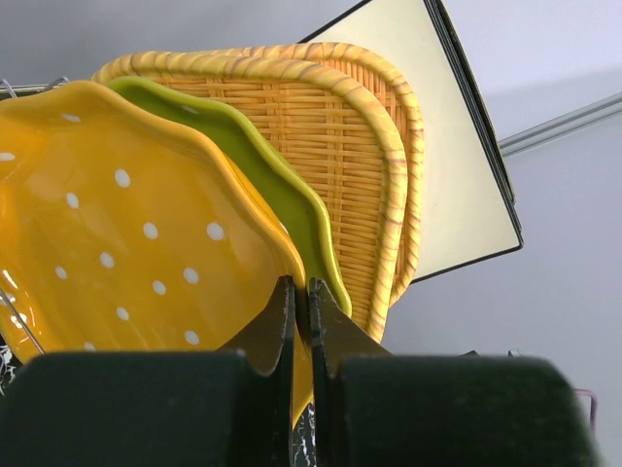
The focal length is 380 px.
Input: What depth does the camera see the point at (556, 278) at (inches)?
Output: 29 inches
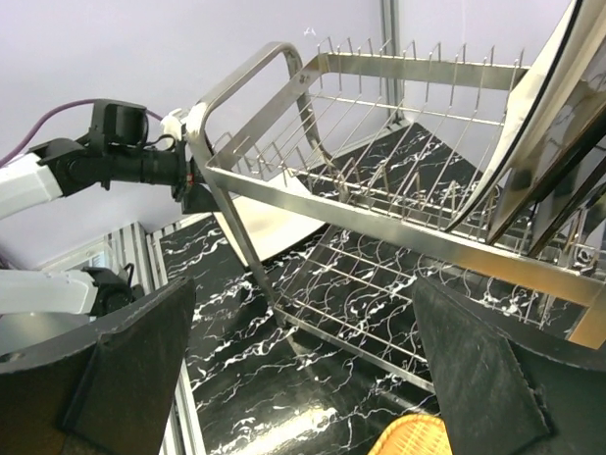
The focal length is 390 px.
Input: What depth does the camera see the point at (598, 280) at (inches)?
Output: 9 inches
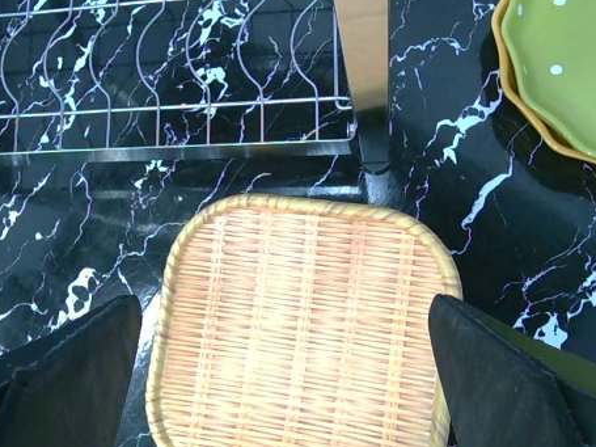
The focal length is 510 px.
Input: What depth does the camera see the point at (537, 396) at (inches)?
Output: 3 inches
